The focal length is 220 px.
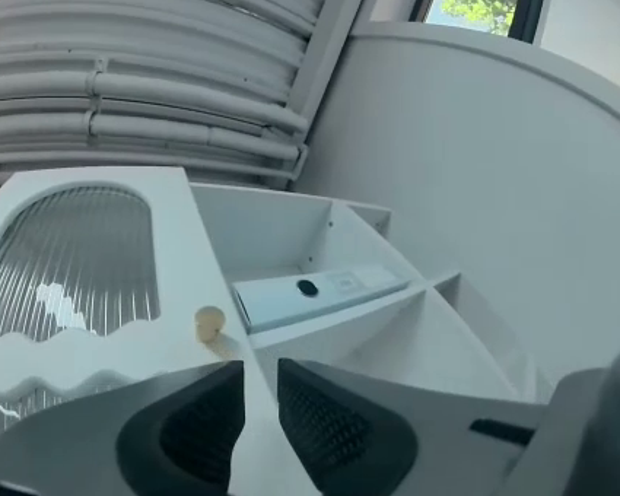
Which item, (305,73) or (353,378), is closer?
(353,378)

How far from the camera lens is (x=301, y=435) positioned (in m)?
0.081

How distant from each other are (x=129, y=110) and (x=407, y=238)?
1590mm

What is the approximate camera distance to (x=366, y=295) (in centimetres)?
31.6

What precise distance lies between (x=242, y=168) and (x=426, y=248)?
39.01 inches

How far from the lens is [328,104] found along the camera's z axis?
1.370m

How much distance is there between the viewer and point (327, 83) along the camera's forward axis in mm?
1298

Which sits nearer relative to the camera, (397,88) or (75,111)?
(75,111)

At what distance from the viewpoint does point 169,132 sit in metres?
0.789

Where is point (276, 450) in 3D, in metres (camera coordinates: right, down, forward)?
(-0.016, 0.139, 0.118)

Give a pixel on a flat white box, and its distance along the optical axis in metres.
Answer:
[318,292], 0.278 metres

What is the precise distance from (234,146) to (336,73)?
925 millimetres

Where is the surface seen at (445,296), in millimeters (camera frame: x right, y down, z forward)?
(453, 157, 694)

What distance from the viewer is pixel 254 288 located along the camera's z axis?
9.47 inches

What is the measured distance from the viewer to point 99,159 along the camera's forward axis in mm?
673

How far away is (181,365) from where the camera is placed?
0.117 meters

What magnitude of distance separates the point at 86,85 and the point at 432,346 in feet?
4.527

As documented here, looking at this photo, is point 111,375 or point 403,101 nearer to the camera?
point 111,375

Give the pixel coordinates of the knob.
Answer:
(209, 320)
